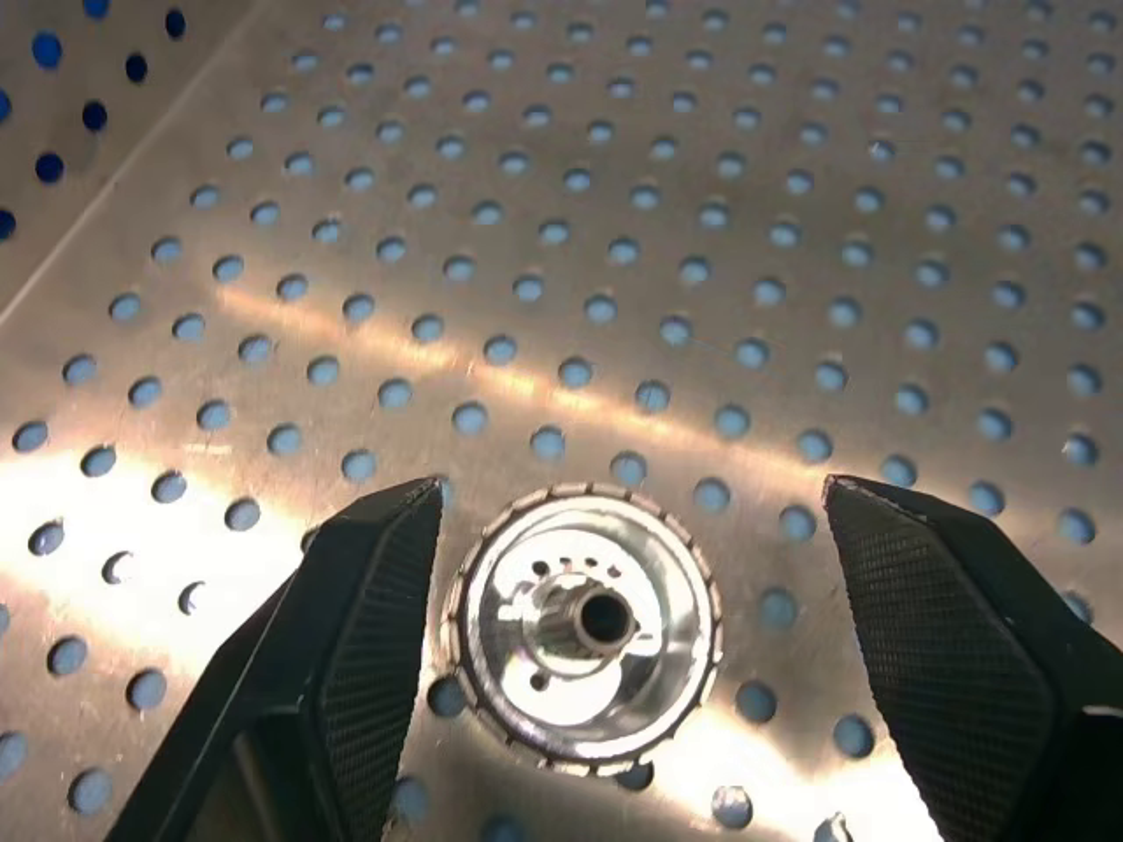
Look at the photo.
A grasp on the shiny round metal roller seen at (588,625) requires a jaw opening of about 4.4 cm.
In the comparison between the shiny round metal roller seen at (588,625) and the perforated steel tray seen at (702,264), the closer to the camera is the shiny round metal roller.
